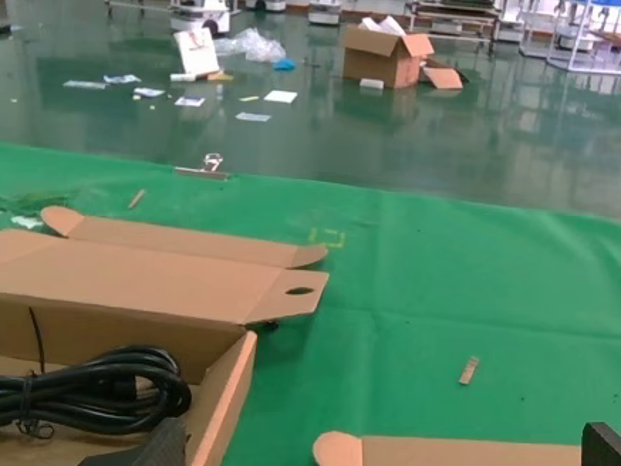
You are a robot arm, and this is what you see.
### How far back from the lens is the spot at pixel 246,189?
About 0.727 metres.

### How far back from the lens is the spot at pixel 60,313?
About 0.412 metres.

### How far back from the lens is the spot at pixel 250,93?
About 3.752 metres.

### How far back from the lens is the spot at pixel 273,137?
About 3.153 metres.

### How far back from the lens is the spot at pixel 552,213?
About 0.716 metres.

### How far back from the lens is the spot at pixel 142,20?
About 5.334 metres.

